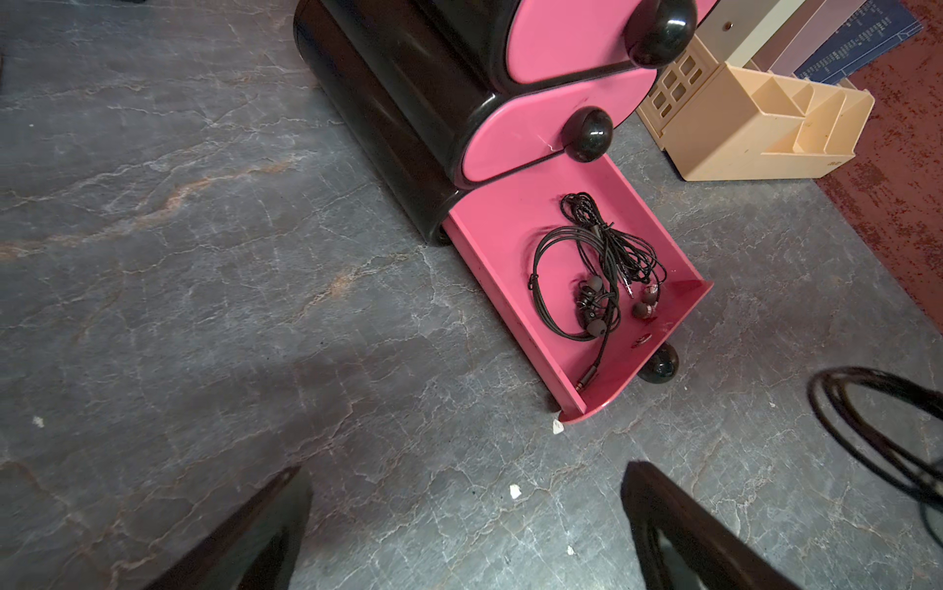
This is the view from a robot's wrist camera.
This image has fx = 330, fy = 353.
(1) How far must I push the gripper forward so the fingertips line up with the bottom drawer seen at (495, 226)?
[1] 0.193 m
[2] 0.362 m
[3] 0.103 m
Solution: 1
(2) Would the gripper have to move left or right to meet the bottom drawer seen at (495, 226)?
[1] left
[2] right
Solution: 2
